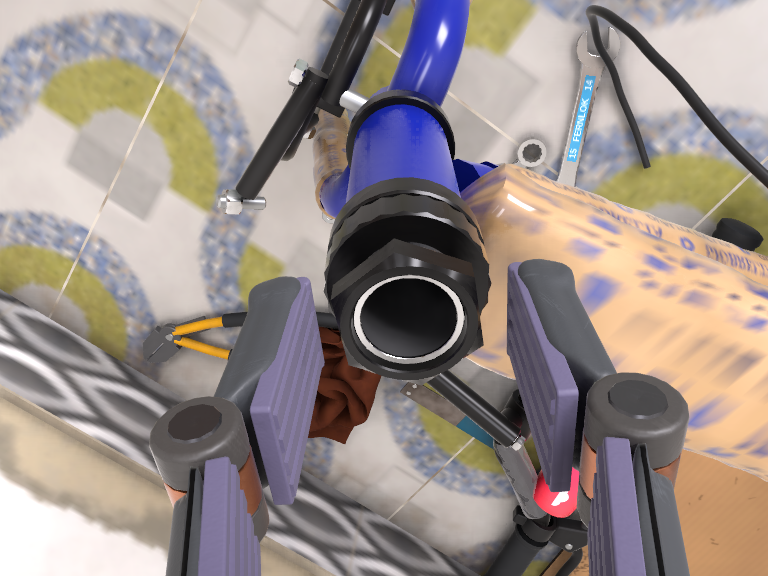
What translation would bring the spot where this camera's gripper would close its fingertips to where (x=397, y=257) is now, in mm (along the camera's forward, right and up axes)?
(-1, -3, 20)

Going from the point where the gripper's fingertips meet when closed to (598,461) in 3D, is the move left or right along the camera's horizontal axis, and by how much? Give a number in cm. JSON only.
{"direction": "right", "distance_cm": 2.5}

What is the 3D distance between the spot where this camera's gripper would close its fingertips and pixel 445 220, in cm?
3.2

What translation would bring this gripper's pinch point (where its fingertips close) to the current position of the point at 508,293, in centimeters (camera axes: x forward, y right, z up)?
(0.5, 2.1, 1.2)

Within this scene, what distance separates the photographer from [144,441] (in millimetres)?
577

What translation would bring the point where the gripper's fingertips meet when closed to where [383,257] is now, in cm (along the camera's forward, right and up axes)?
(0.1, -0.6, 2.0)

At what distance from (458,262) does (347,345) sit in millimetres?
32

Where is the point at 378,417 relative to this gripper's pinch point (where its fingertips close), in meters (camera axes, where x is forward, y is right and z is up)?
(0.483, -0.011, -0.113)

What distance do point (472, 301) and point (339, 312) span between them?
29 mm

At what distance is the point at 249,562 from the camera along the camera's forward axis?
0.315 feet

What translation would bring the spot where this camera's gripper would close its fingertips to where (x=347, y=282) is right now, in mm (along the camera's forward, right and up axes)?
(6, -14, 14)

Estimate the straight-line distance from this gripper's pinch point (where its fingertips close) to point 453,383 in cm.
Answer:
41.9

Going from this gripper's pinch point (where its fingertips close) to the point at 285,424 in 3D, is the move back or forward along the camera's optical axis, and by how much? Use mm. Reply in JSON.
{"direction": "back", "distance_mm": 23}

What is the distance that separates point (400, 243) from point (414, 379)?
34mm

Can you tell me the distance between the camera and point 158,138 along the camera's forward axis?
1.692 ft

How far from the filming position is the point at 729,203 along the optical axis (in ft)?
1.57

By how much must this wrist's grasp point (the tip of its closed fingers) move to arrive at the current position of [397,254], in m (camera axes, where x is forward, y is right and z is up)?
(-0.001, -0.003, 0.020)

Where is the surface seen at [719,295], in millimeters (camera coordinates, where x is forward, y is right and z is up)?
(192, 101, -2)

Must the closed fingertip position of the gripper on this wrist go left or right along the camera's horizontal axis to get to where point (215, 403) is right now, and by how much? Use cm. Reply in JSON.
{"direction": "left", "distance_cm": 3.4}

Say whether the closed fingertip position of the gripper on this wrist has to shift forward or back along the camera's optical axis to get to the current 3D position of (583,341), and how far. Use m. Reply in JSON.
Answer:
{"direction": "back", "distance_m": 0.023}
